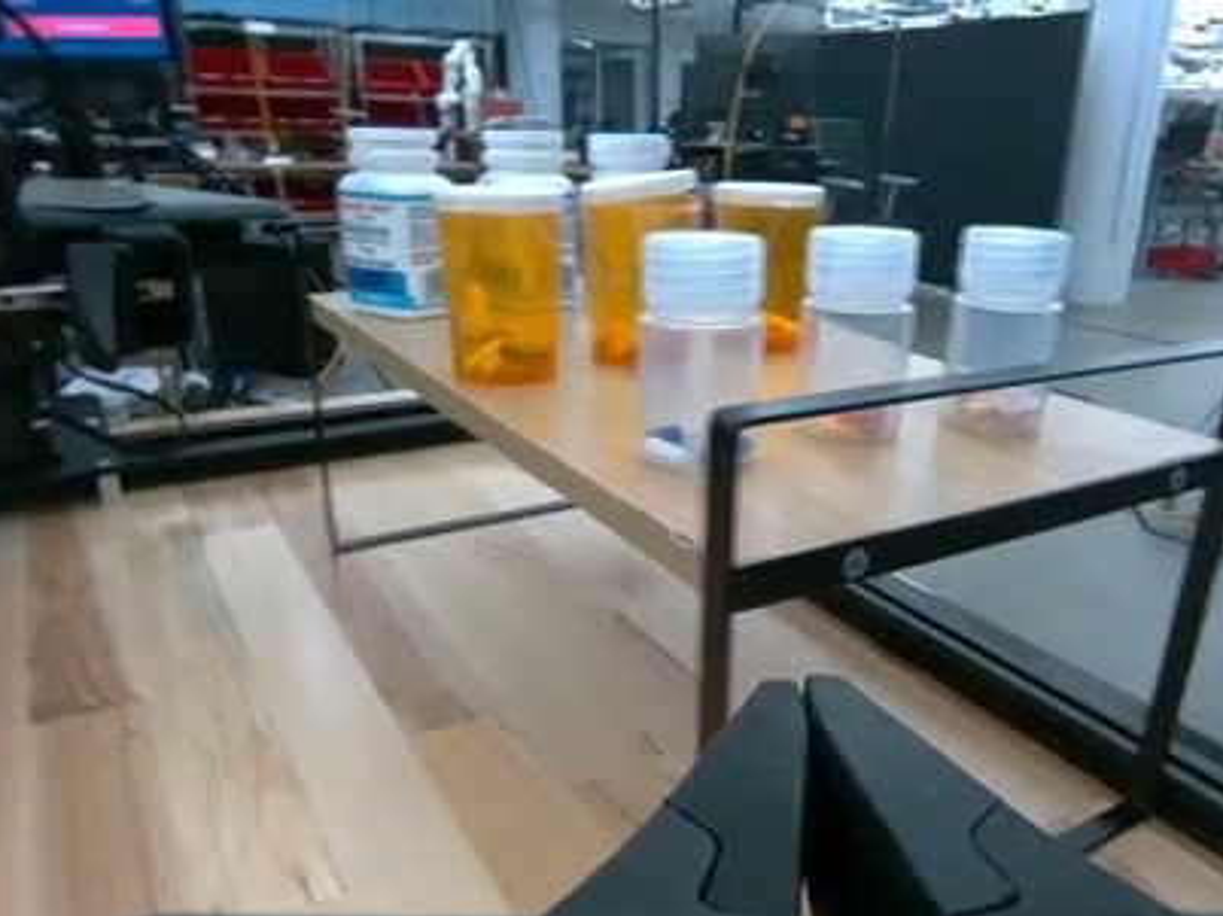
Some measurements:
Estimate the white cap seen at (859, 257)'s real width, not how big it looks in the image. I need it in cm. Return JSON. -> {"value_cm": 3.3}
